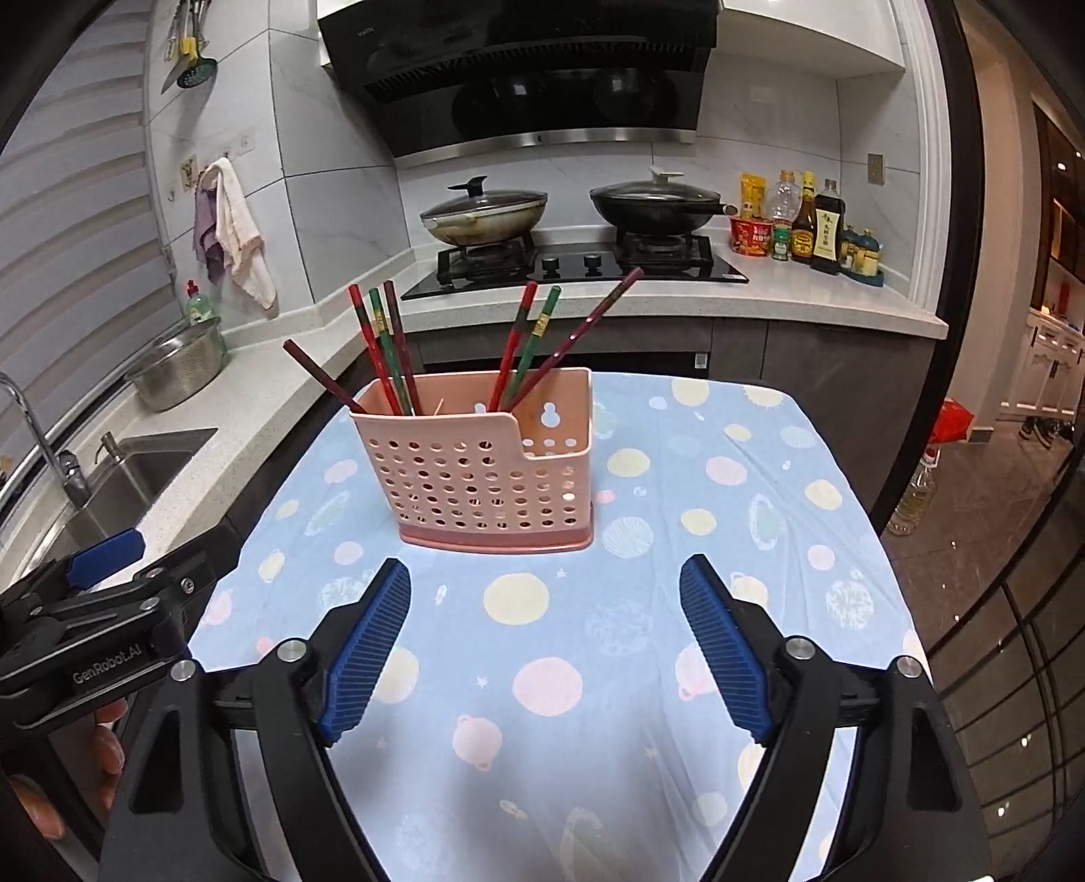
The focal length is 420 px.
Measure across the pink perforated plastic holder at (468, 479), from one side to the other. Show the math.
Actual size: about 15.9 cm
Edge pixels: (471, 372), (477, 551)
Apparent size = sqrt((477 - 471)^2 + (551 - 372)^2) = 179 px
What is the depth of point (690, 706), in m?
0.241
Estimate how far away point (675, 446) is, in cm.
46.3
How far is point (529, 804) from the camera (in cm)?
19.8
